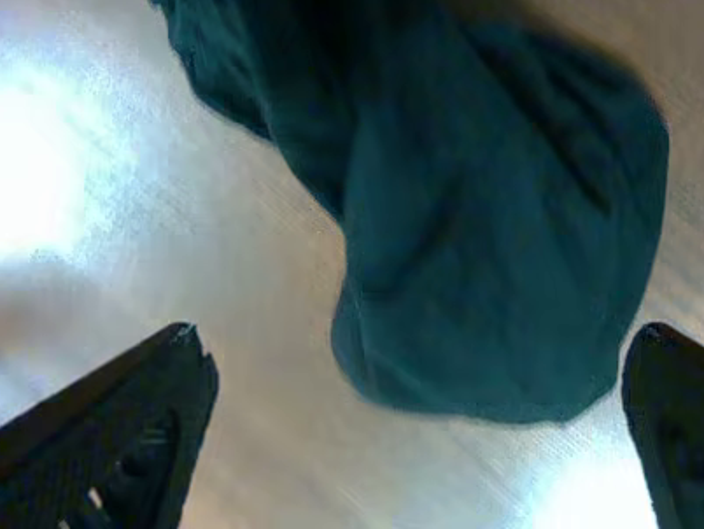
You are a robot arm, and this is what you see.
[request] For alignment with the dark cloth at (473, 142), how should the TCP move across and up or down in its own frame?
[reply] 0.9 inches right, 0.0 inches up
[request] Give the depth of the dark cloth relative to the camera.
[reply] 9.1 inches
